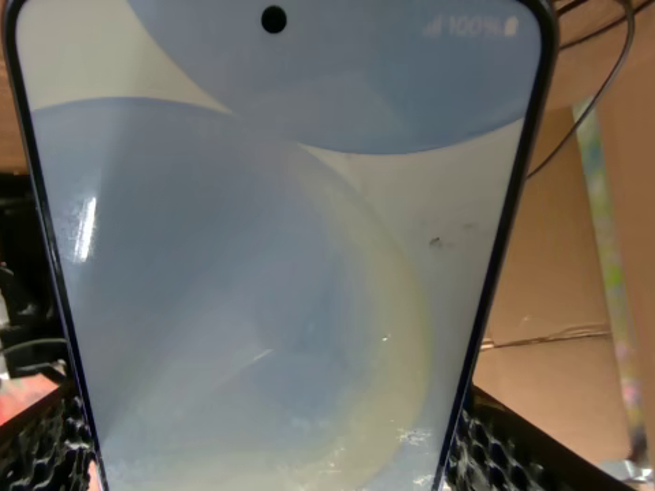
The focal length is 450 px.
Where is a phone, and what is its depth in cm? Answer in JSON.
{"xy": [280, 143], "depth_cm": 6.6}
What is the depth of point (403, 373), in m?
0.08
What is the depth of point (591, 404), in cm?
88.5
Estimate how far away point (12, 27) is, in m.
0.06
